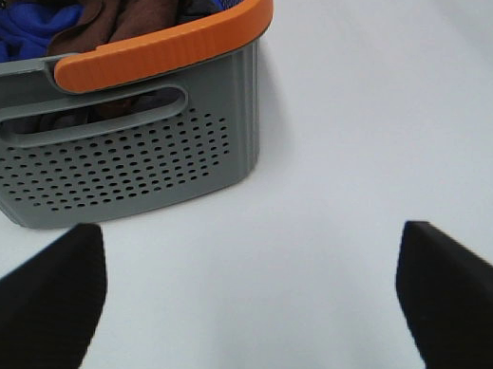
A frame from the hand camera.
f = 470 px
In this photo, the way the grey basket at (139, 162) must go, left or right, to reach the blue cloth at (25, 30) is left.
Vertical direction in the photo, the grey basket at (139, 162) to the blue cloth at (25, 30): up.
